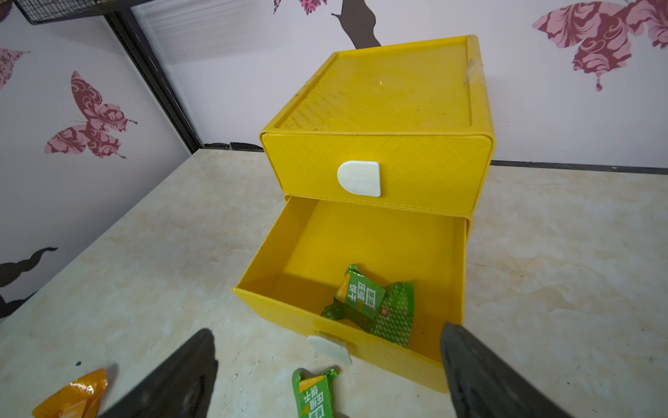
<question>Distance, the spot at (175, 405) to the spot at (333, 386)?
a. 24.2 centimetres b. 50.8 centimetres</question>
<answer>a</answer>
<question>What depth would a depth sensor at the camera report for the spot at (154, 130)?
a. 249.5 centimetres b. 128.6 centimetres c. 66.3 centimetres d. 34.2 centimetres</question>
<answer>c</answer>
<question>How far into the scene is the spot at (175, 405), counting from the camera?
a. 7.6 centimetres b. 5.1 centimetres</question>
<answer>a</answer>
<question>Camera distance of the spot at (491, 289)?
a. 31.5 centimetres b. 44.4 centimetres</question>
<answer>a</answer>
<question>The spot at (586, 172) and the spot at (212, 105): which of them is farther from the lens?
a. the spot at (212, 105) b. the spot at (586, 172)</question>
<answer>a</answer>
